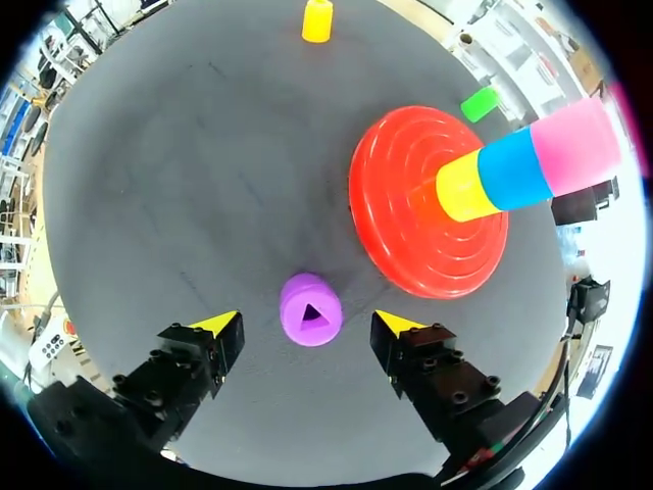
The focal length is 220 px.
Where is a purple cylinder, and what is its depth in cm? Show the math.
Pixel: (309, 308)
Opposite edges: (280, 309), (341, 309)
Apparent span = 341 - 280 = 61 px
Real span: about 3.0 cm
Depth = focal length * real span / apparent span = 220 * 3.0 / 61 = 10.8 cm
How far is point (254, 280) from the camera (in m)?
0.148
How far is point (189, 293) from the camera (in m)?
0.142
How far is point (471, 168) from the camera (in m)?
0.103
